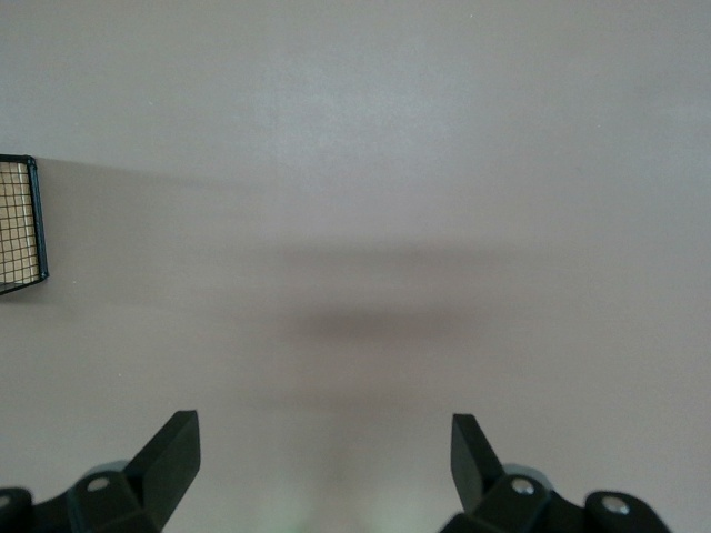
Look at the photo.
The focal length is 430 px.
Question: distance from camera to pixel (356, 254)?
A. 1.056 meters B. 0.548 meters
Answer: B

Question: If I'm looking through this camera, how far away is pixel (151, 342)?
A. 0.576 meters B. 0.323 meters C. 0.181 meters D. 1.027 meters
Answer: A

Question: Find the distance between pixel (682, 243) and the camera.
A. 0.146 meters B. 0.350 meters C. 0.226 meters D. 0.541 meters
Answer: D

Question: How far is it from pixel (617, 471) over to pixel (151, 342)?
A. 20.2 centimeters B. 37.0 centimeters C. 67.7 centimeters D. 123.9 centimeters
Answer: C

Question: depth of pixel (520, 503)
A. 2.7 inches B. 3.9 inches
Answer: B

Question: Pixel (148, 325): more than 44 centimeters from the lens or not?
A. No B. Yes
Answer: B

